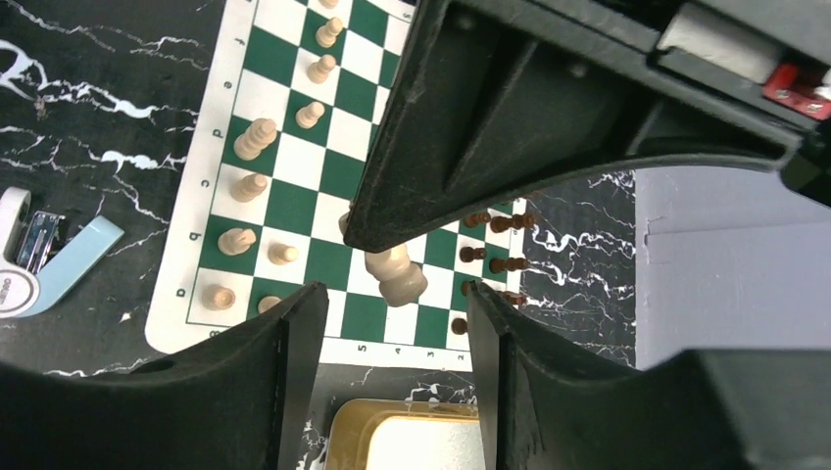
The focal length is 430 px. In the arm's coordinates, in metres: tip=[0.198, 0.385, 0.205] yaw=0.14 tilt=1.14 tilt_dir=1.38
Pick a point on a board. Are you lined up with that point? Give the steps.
Board: pixel (379, 335)
Spot straight below the gripper: (250, 300)
Gap right in the image ~ 0.106 m
Gap up in the image ~ -0.028 m
Image right, in the arm's axes = (cos(yaw), sin(yaw)) = (cos(0.14), sin(0.14)) = (0.990, 0.140)
Image up, in the arm's axes = (-sin(yaw), cos(yaw)) = (-0.140, 0.990)
Move = gap right * image right + gap up * image up = 0.106 * (0.990, 0.140) + (-0.028) * (-0.140, 0.990) = (0.109, -0.013) m
New position = tip + move = (0.198, 0.385) + (0.109, -0.013) = (0.307, 0.372) m
Length of the move = sqrt(0.109**2 + (-0.013)**2) = 0.110 m
Lined up (within 0.02 m)? 0.110 >= 0.02, so no
